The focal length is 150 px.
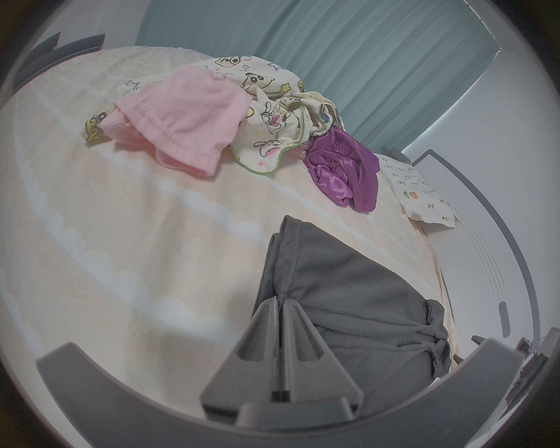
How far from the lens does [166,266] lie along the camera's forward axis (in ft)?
0.26

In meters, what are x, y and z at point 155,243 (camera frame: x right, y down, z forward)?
(-0.080, 0.012, 0.080)

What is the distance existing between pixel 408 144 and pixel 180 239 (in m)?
1.93

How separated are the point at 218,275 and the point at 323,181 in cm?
20.1

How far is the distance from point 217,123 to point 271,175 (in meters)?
0.09

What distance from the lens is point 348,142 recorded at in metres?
0.22

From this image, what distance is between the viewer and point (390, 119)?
1.04m

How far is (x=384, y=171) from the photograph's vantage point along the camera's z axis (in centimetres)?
78.0

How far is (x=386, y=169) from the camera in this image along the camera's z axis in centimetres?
78.3

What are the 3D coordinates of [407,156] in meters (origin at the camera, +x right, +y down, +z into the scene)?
(1.204, -0.635, 1.090)

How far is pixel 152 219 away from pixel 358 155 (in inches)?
10.96

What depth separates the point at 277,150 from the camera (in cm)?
17.3

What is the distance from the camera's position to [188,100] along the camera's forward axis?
0.10 metres

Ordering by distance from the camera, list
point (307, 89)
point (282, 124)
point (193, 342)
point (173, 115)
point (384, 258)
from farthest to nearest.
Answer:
1. point (307, 89)
2. point (384, 258)
3. point (282, 124)
4. point (173, 115)
5. point (193, 342)

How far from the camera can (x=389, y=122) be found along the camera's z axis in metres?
1.06

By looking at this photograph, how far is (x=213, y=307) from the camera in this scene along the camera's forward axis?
0.08 meters

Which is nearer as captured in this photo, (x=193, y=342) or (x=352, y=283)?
(x=193, y=342)

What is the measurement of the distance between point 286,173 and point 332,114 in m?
0.15

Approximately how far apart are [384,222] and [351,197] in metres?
0.19

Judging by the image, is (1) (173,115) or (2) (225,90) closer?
(1) (173,115)

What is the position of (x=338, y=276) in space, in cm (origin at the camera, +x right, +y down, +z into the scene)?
(5.5, 4.9, 13.4)

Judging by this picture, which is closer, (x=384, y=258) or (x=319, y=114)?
(x=319, y=114)

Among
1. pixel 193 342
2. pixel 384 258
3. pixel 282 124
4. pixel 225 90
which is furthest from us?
pixel 384 258
